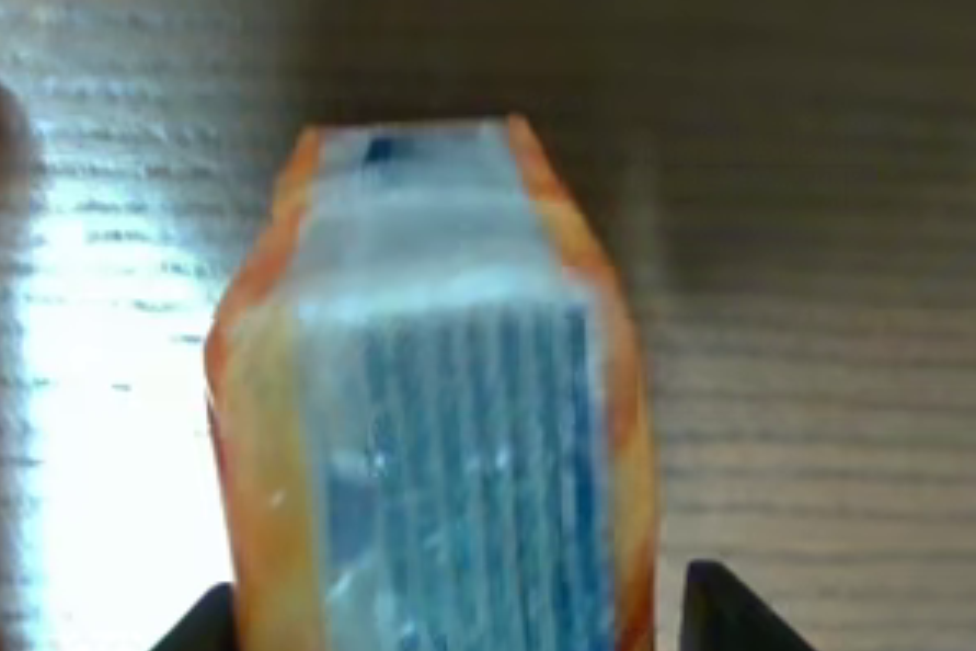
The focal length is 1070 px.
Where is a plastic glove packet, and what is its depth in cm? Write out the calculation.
Location: (425, 360)
Edges: (230, 527), (651, 477)
Size in pixels = √((651 − 230)² + (527 − 477)²) = 424 px
Physical size ≈ 2.9 cm
Depth = focal length × physical size / size in pixels = 1070 × 2.9 / 424 = 7.3 cm
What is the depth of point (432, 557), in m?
0.070
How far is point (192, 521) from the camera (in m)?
0.126
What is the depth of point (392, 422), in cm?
6.8
